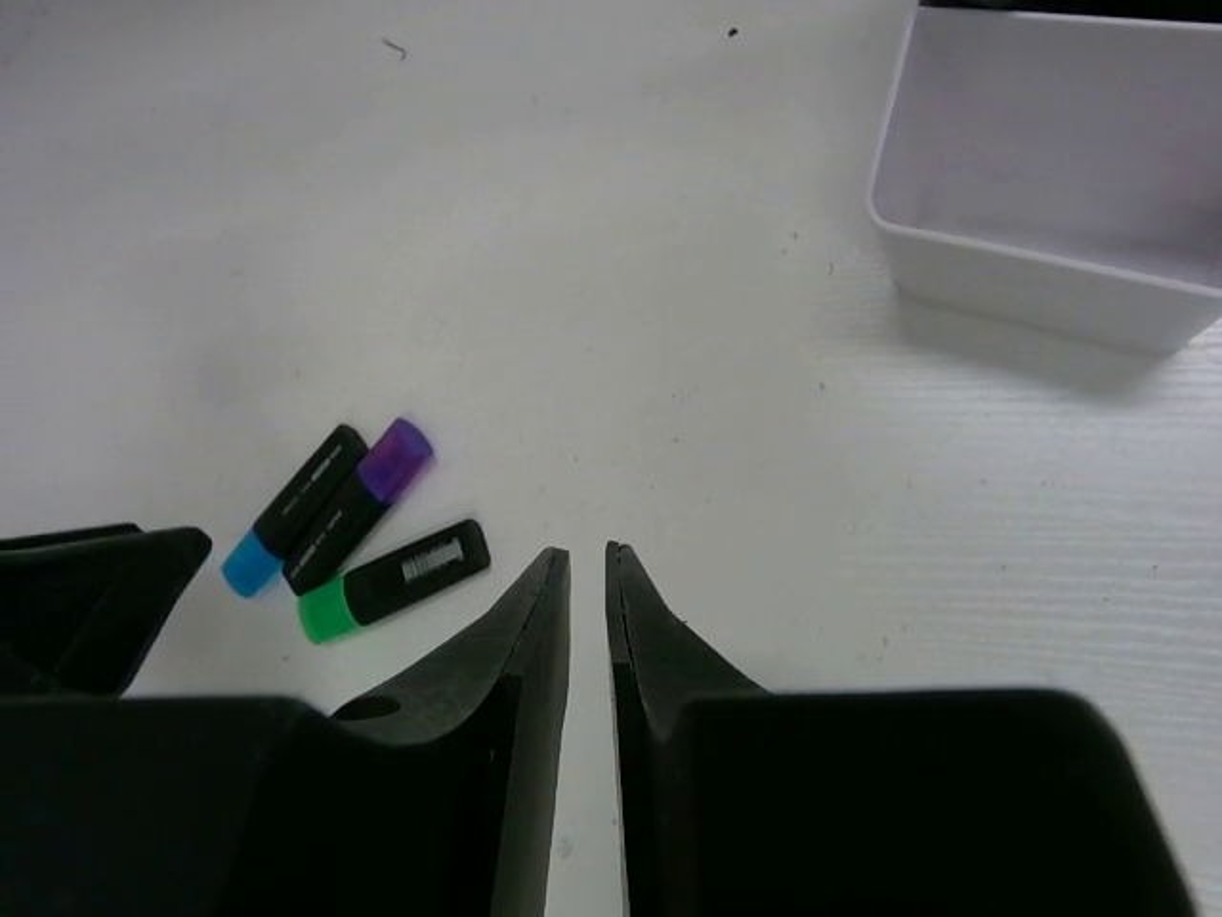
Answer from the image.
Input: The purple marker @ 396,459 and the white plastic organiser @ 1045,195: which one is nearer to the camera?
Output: white plastic organiser
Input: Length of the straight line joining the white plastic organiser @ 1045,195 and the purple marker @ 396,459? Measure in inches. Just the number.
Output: 10.7
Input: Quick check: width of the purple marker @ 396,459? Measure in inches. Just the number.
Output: 1.0
